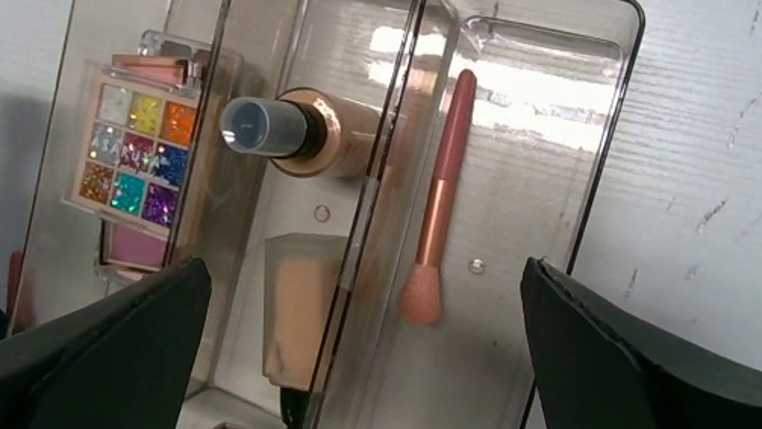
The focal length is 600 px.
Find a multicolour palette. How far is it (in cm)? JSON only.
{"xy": [138, 129], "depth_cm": 27.1}
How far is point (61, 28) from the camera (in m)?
0.340
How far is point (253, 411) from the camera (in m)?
0.306
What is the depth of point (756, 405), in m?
0.061
